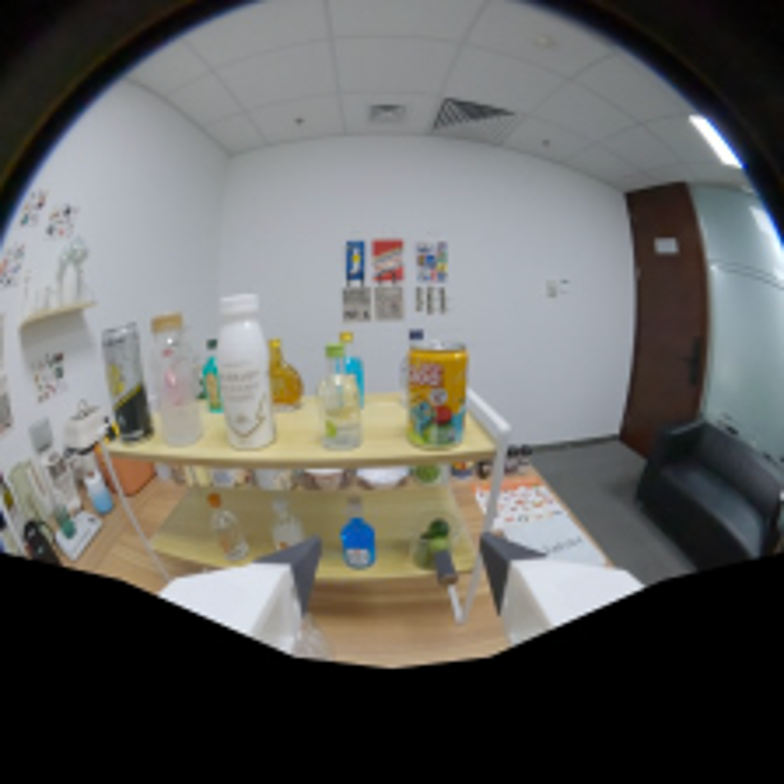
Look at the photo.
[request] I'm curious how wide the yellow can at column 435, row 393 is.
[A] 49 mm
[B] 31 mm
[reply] [A]
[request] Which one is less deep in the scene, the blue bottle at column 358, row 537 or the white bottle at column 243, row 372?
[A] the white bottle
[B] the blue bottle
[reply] [A]
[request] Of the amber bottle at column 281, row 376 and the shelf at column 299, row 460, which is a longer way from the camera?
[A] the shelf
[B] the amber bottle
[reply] [B]
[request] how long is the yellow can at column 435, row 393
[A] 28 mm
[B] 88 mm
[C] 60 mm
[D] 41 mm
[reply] [B]
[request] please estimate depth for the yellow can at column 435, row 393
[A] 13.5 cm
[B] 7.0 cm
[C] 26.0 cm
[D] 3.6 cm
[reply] [C]
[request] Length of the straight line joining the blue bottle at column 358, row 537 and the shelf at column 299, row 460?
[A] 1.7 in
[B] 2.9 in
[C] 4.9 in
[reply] [C]
